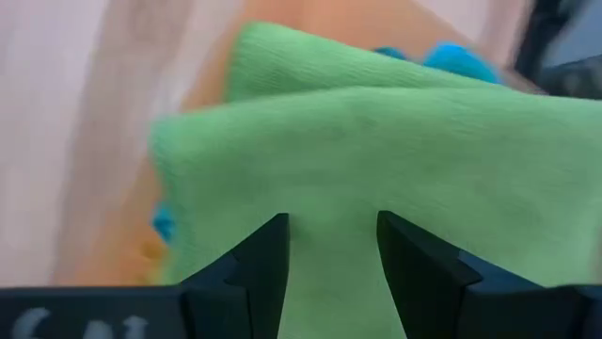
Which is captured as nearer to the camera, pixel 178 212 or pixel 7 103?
pixel 178 212

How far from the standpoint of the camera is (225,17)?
6.90 inches

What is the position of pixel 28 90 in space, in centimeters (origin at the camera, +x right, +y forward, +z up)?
(-15.6, 17.1, 4.6)

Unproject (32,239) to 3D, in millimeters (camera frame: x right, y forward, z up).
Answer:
(-158, 175, -39)

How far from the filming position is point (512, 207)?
104mm

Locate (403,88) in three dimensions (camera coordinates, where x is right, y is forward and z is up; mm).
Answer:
(35, 105, 29)

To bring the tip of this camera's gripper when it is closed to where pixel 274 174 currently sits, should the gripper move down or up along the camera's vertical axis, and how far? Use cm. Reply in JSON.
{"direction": "up", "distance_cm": 1.8}

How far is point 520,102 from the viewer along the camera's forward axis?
96 mm

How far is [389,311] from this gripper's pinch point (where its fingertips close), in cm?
4.1

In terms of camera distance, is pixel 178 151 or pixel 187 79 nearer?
pixel 178 151

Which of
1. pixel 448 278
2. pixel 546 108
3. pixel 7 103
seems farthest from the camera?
pixel 7 103

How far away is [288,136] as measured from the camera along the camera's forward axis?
0.338 feet

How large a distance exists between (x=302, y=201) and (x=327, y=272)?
29mm

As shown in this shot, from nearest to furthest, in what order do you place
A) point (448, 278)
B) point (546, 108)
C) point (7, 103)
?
point (448, 278), point (546, 108), point (7, 103)

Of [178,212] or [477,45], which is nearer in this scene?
[178,212]

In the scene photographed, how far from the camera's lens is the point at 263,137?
103 mm

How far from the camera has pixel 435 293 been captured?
0.222 feet

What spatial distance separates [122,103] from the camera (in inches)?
6.87

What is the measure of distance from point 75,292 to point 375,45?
186 millimetres

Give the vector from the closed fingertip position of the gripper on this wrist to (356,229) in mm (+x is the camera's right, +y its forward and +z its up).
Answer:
(9, 2, -2)

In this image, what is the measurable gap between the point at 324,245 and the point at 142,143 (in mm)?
127

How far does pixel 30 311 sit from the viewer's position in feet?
0.12

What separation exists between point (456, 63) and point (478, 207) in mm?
54

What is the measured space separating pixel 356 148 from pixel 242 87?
5.0 centimetres

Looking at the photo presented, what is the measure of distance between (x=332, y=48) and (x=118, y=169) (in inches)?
5.59

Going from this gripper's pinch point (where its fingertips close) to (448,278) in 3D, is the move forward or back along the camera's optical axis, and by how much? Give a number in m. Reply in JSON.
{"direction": "back", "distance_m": 0.047}

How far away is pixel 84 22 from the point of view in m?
0.17
